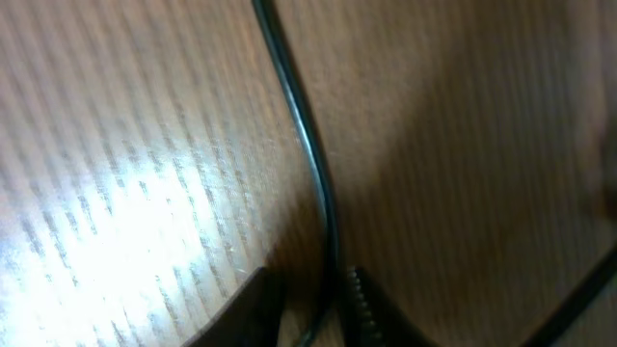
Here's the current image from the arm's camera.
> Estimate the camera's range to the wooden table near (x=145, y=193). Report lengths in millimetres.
About 92 millimetres.
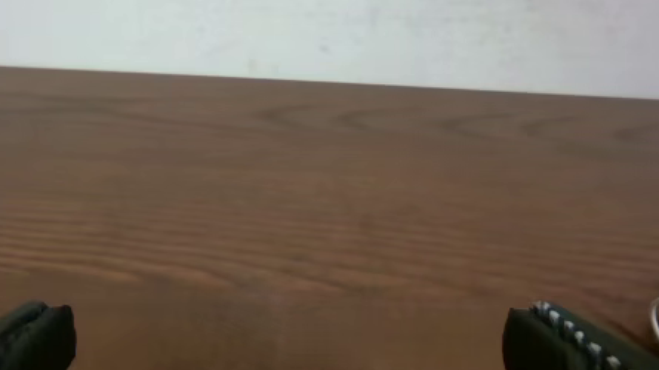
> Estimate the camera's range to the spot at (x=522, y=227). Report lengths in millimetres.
About 400 millimetres.
